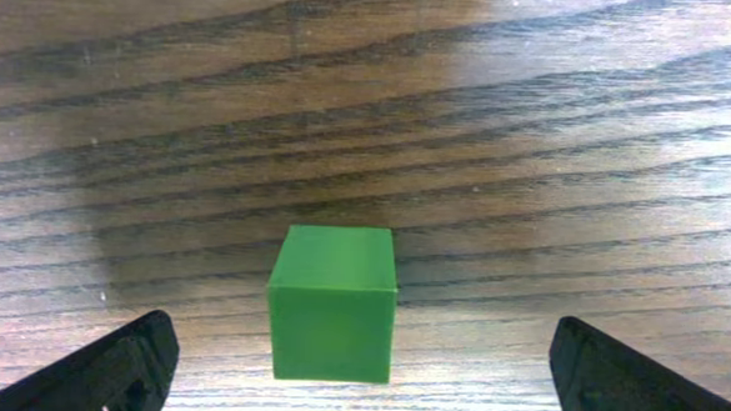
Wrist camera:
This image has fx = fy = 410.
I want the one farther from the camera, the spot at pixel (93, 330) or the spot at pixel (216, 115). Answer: spot at pixel (93, 330)
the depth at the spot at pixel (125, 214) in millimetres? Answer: 102
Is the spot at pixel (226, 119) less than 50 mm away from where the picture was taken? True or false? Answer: false
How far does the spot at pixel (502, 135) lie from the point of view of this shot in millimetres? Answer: 94
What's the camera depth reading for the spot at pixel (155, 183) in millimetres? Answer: 99
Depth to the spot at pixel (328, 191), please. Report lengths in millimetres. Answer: 100
